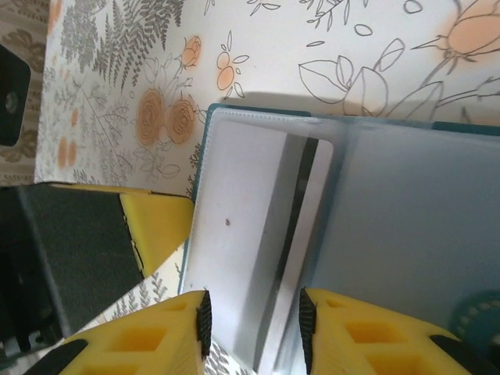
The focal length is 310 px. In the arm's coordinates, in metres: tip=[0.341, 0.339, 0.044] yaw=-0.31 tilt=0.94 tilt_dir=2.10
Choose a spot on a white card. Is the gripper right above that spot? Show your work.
White card: pixel (235, 234)
Where the gripper would land: (283, 296)
Error right in the image ≈ -0.022 m
Error up in the image ≈ 0.020 m
Image right, in the arm's axes = (cos(yaw), sin(yaw)) = (cos(-0.31), sin(-0.31)) = (0.952, -0.305)
Image up, in the arm's axes = (-sin(yaw), cos(yaw)) = (0.305, 0.952)
Move = error right × image right + error up × image up = -0.022 × (0.952, -0.305) + 0.020 × (0.305, 0.952) = (-0.015, 0.026) m
Goal = tip + move = (0.341, 0.339) + (-0.015, 0.026) = (0.326, 0.365) m
Distance to move = √((-0.015)² + 0.026²) = 0.030 m
Lined up (within 0.02 m)? 0.030 ≥ 0.02, so no
